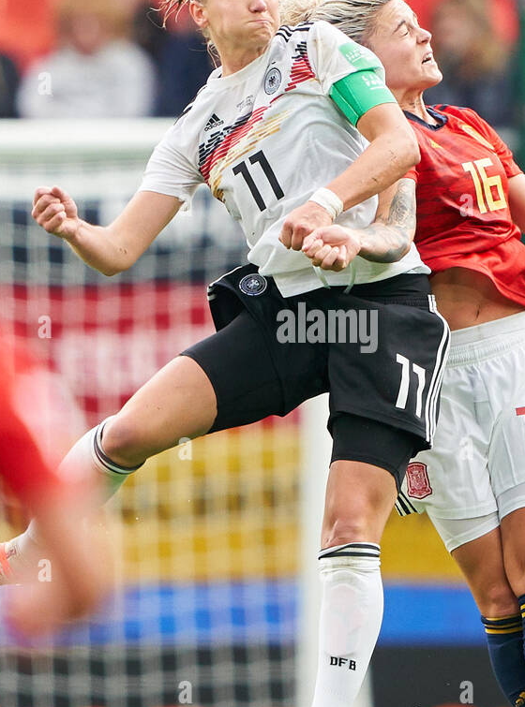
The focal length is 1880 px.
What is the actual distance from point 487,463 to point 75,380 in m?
2.65

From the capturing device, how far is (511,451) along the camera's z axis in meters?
5.66

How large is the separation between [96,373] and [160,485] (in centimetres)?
57

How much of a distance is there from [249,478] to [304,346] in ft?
8.79

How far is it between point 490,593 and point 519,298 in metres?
0.91

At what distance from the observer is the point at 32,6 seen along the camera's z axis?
11017 mm

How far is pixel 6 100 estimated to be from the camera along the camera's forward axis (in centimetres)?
990

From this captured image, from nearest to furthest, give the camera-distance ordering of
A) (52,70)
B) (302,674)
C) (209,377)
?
(209,377)
(302,674)
(52,70)

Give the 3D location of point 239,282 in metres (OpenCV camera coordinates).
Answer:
(-0.07, -0.21, 5.57)

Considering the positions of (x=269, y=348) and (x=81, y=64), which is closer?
(x=269, y=348)

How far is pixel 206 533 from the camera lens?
8.01m

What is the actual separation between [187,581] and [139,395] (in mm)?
2624

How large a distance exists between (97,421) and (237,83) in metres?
2.57

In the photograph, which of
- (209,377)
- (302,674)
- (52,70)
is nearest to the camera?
(209,377)

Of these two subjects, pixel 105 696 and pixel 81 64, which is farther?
pixel 81 64

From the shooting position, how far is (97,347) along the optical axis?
26.1 ft

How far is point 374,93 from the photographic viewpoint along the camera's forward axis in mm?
5269

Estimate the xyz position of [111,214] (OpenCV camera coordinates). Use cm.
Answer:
(-62, -57, 776)

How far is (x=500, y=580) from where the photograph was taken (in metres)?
5.70

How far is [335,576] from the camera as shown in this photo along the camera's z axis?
525 cm

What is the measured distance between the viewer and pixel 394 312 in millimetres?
5382

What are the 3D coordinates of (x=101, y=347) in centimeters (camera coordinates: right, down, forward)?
(-68, -2, 795)

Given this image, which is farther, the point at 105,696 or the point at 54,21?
the point at 54,21
